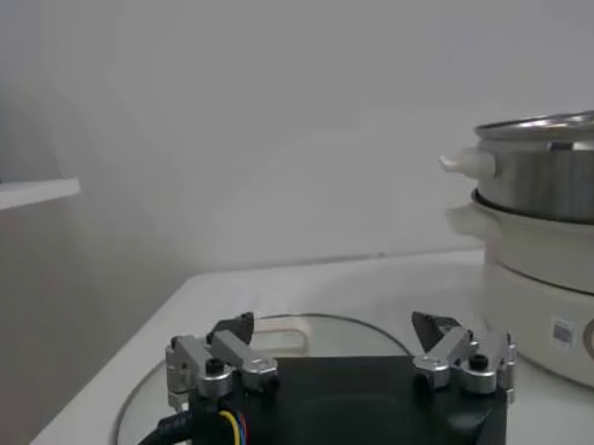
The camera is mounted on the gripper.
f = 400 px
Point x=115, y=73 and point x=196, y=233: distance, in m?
~0.304 m.
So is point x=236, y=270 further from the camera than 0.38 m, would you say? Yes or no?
Yes.
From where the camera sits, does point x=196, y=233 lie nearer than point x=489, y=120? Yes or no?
No.
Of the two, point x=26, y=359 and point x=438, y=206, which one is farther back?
Point x=26, y=359.
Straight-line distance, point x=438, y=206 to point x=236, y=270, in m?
~0.382 m.
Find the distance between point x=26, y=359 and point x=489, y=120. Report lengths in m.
~1.027 m.
